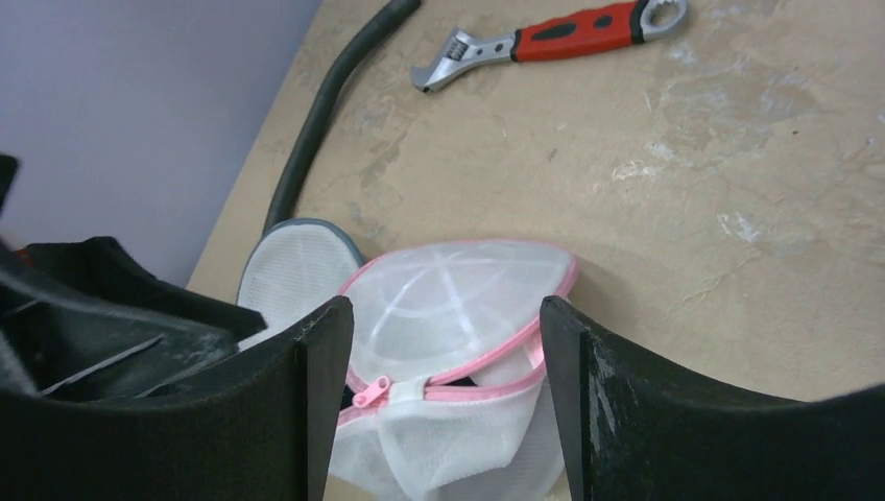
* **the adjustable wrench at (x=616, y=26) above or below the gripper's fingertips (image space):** above
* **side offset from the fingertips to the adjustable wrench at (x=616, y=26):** right by 12.1 cm
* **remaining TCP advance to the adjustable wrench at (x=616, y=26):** 25.2 cm
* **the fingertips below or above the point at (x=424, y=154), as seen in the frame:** below
